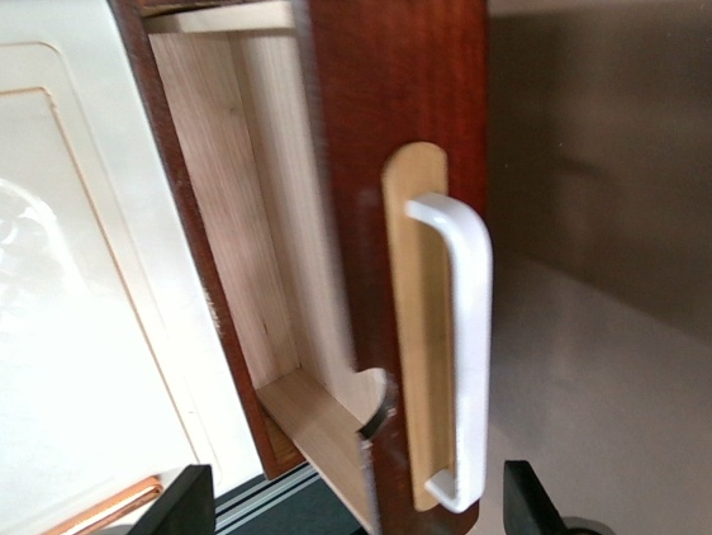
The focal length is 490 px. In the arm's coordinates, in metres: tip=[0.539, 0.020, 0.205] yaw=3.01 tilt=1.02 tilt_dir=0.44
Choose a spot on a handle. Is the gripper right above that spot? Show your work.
Handle: at (461, 230)
Where the gripper would land: (685, 243)
Gap right in the image ~ -0.023 m
Gap up in the image ~ 0.050 m
Image right, in the arm's axes = (cos(yaw), sin(yaw)) = (cos(3.01), sin(3.01)) = (-0.991, 0.131)
Image up, in the arm's axes = (-sin(yaw), cos(yaw)) = (-0.131, -0.991)
Move = gap right * image right + gap up * image up = -0.023 * (-0.991, 0.131) + 0.050 * (-0.131, -0.991) = (0.016, -0.053) m
Goal = tip + move = (0.539, 0.020) + (0.016, -0.053) = (0.555, -0.033) m
Distance to move = sqrt(0.016**2 + (-0.053)**2) = 0.055 m
Lined up (within 0.02 m)? 0.055 >= 0.02, so no
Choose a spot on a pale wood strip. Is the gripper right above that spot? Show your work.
Pale wood strip: at (417, 167)
Where the gripper would land: (685, 243)
Gap right in the image ~ -0.049 m
Gap up in the image ~ 0.064 m
Image right, in the arm's axes = (cos(yaw), sin(yaw)) = (cos(3.01), sin(3.01)) = (-0.991, 0.131)
Image up, in the arm's axes = (-sin(yaw), cos(yaw)) = (-0.131, -0.991)
Move = gap right * image right + gap up * image up = -0.049 * (-0.991, 0.131) + 0.064 * (-0.131, -0.991) = (0.040, -0.070) m
Goal = tip + move = (0.539, 0.020) + (0.040, -0.070) = (0.579, -0.050) m
Distance to move = sqrt(0.040**2 + (-0.070)**2) = 0.081 m
Lined up (within 0.02 m)? 0.081 >= 0.02, so no
